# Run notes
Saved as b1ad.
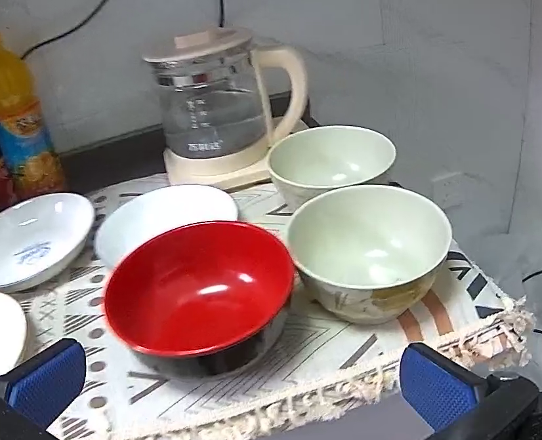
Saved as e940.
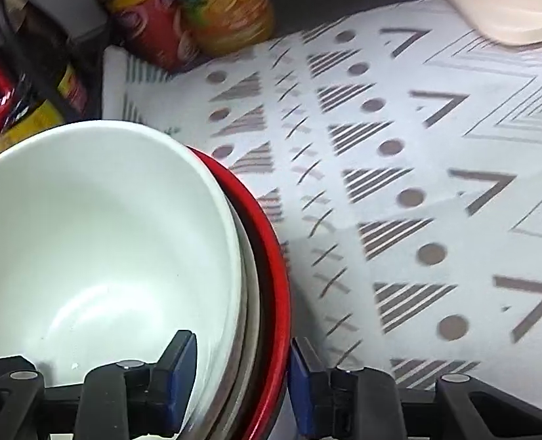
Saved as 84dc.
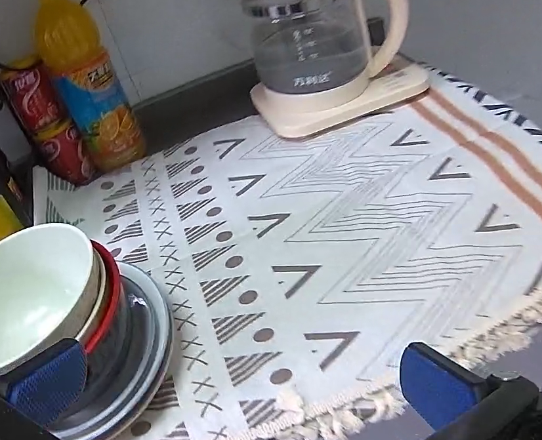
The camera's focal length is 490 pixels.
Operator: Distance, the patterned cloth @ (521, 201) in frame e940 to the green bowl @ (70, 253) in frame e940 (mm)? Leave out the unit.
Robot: 251
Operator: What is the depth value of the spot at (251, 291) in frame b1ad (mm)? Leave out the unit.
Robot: 450
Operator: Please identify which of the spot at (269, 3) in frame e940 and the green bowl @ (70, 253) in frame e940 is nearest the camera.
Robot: green bowl @ (70, 253) in frame e940
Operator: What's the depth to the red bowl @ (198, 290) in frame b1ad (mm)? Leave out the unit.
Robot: 461
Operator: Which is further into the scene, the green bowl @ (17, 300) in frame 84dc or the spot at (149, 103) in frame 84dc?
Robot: spot at (149, 103) in frame 84dc
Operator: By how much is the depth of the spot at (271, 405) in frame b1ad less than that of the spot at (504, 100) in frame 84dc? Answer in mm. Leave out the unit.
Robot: 519
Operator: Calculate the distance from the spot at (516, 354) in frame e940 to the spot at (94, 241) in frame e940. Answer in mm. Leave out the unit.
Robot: 214
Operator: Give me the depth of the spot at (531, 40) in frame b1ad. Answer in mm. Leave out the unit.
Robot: 850
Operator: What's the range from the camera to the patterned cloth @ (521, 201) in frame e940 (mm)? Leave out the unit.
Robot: 267
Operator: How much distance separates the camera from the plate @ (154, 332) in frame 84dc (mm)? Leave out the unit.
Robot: 358
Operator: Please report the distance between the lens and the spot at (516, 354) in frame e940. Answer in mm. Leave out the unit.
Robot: 223
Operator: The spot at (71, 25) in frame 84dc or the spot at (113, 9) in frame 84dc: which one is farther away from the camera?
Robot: spot at (113, 9) in frame 84dc
